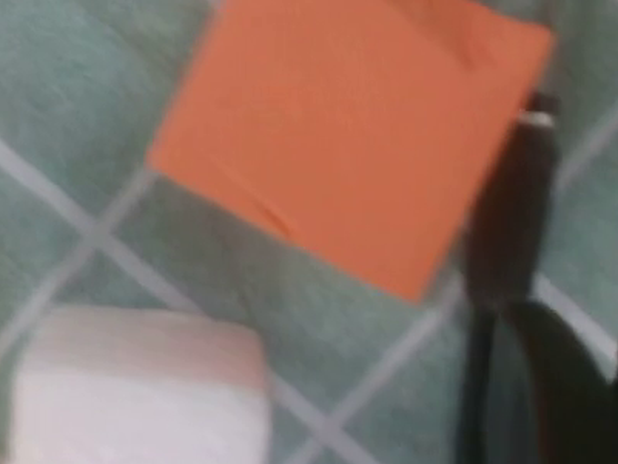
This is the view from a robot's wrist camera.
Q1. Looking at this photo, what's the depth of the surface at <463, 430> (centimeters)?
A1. 15

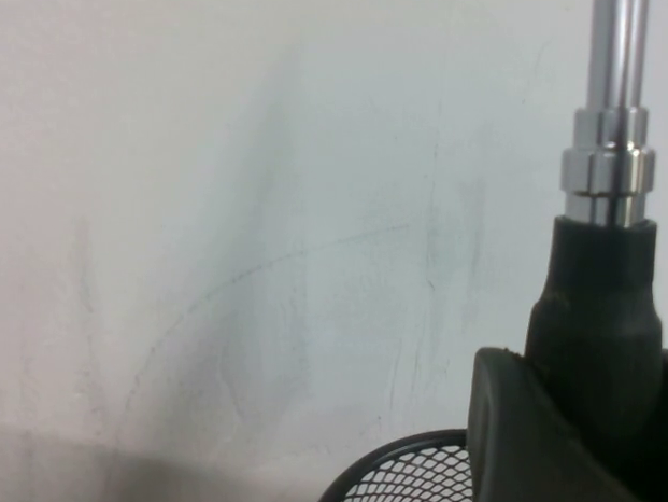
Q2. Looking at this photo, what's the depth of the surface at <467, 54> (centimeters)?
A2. 26

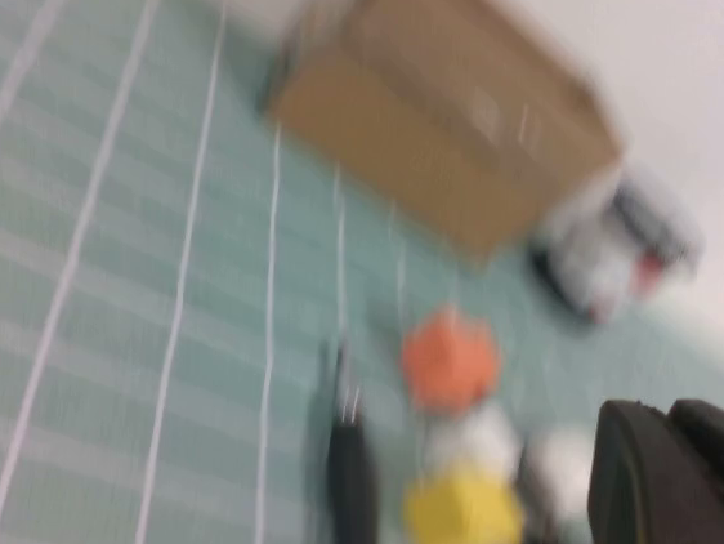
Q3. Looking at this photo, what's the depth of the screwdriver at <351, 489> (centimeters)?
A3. 33

